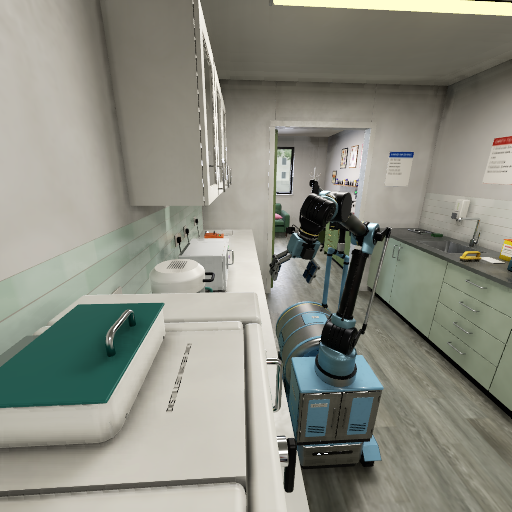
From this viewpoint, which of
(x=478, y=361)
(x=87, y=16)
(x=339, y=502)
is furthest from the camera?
(x=478, y=361)

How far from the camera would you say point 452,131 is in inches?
107.46

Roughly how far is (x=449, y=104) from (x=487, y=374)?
2747 millimetres

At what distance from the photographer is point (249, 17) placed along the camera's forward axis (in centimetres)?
159.5

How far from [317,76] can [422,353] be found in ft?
9.430

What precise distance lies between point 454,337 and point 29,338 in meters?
2.637

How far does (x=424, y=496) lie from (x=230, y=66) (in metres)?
3.345

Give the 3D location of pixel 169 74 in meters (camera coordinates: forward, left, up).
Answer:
(0.919, 0.318, 0.667)

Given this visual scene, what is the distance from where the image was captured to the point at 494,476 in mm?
1359

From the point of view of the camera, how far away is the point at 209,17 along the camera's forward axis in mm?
1598

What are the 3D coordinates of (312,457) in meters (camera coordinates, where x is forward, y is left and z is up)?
(1.306, -0.295, -1.052)

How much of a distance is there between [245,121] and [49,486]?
3.052m

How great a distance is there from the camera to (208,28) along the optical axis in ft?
5.638

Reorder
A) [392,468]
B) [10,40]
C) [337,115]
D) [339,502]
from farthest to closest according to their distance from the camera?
1. [337,115]
2. [392,468]
3. [339,502]
4. [10,40]

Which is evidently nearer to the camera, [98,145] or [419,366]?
[98,145]

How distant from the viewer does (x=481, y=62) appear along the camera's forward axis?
220.1cm

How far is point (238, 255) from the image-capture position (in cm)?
210.5

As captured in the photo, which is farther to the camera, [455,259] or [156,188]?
[455,259]

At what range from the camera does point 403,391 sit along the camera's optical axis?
1889 millimetres

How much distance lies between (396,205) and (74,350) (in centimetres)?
355.6

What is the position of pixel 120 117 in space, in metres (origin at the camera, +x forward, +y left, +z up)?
(0.953, 0.516, 0.527)

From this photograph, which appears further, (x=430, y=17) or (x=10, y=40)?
(x=430, y=17)

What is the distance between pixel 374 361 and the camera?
7.188 ft
